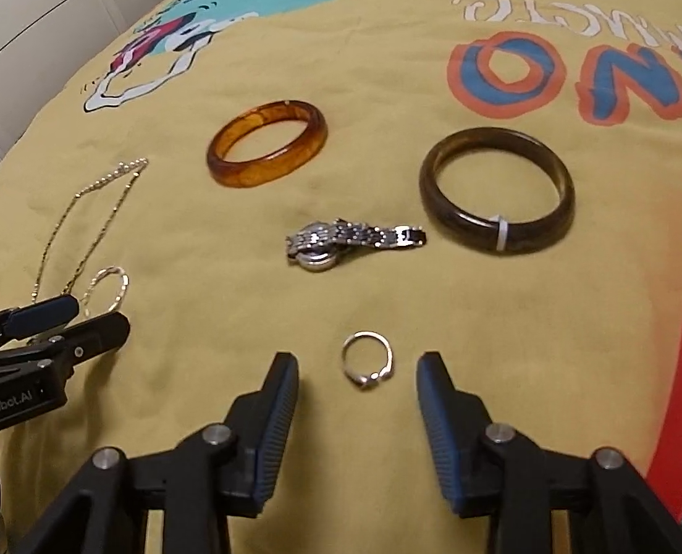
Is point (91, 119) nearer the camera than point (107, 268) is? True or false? false
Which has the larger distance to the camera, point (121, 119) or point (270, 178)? point (121, 119)
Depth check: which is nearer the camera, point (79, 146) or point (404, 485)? point (404, 485)
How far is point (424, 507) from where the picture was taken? 104 millimetres
